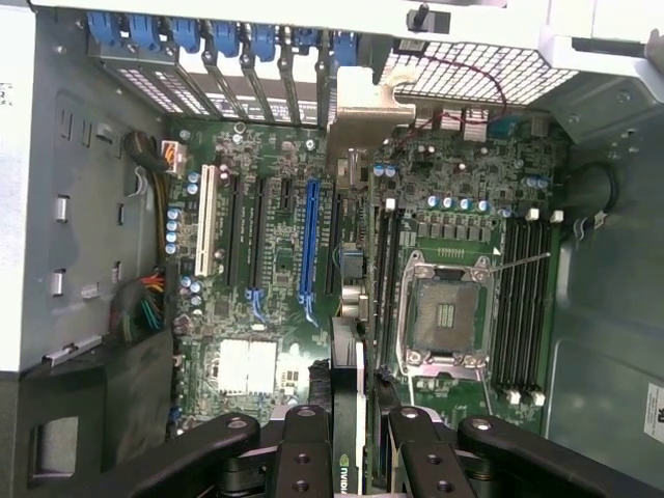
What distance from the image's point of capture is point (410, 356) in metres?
0.332

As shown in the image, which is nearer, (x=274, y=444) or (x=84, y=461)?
(x=274, y=444)

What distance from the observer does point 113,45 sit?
21.2 cm

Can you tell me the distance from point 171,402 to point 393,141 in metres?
0.277

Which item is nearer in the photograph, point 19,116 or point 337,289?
point 19,116

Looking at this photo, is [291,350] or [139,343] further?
[291,350]

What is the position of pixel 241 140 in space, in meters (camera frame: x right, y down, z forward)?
(-0.072, -0.091, 0.326)

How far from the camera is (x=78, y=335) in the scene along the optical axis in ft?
0.751

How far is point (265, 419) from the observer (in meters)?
0.334

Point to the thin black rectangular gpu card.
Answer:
(351, 415)

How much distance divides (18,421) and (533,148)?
1.244 feet

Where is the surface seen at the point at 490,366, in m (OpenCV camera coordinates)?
(0.132, 0.093, 0.336)

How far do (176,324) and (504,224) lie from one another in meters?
0.278

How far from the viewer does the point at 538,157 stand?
1.092 ft

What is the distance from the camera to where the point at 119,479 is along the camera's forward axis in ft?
0.252

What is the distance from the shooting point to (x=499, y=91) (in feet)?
0.871

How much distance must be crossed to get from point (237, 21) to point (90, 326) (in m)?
0.189

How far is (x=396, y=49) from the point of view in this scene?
0.644ft
